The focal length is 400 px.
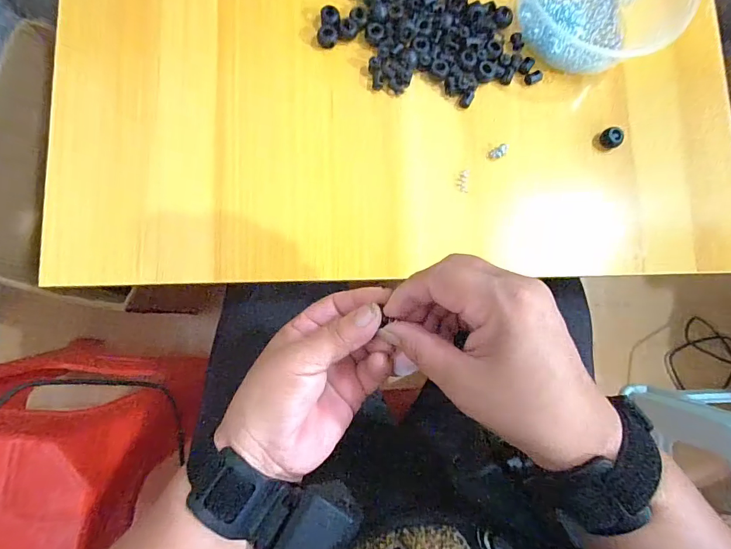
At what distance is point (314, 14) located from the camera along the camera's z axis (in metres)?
0.353

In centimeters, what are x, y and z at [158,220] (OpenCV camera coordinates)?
(-16.5, -4.3, 32.1)

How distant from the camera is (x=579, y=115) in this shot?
36.1 centimetres

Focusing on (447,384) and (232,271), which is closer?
(447,384)

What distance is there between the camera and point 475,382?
0.194 m

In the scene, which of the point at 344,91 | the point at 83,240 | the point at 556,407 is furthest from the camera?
the point at 344,91

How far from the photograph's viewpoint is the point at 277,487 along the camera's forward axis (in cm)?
23.4

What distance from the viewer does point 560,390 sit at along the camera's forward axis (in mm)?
180

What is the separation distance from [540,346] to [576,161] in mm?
248

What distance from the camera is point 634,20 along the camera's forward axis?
36.0 centimetres

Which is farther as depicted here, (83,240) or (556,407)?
(83,240)

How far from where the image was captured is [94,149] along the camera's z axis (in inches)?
12.74

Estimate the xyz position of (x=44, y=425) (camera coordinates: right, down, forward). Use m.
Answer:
(-0.307, 0.145, 0.388)

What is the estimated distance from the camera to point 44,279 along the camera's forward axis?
1.009 feet

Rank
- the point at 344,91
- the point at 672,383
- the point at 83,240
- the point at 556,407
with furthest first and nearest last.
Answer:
1. the point at 672,383
2. the point at 344,91
3. the point at 83,240
4. the point at 556,407

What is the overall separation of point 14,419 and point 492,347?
43.1cm

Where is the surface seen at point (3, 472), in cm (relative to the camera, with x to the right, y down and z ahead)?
(-32.3, 17.7, 36.4)

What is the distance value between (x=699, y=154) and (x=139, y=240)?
1.610ft

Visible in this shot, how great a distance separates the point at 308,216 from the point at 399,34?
0.582 feet

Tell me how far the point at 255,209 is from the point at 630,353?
881 mm

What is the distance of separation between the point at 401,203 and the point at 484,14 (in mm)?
187

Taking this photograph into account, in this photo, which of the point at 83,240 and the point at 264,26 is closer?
the point at 83,240

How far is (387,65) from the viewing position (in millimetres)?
344
